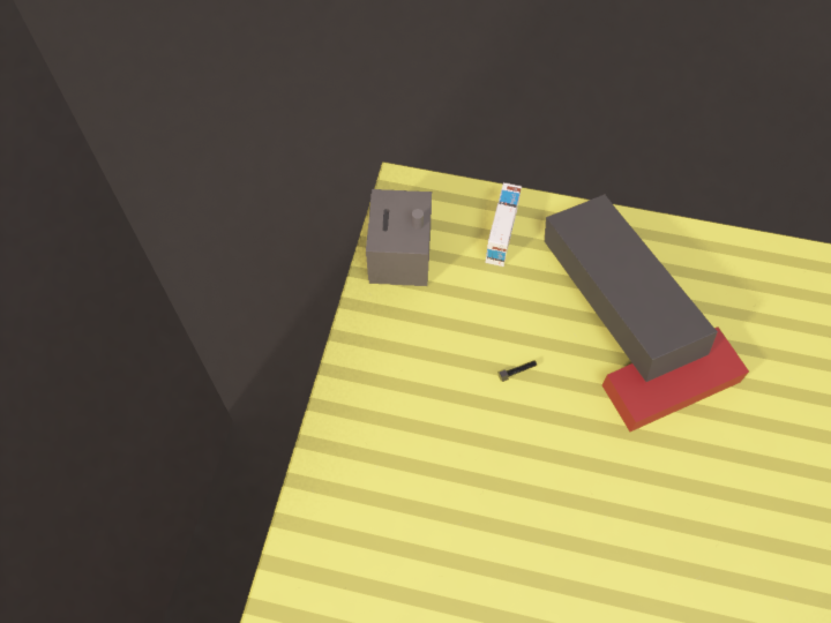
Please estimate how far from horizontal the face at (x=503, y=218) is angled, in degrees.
0°
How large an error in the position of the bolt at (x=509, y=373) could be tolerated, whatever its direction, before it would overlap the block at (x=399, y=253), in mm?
105 mm
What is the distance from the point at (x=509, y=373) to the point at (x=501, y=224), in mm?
135 mm
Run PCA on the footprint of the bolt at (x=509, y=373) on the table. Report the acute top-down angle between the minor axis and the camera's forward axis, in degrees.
23°
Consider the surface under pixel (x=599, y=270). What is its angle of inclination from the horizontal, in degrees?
9°
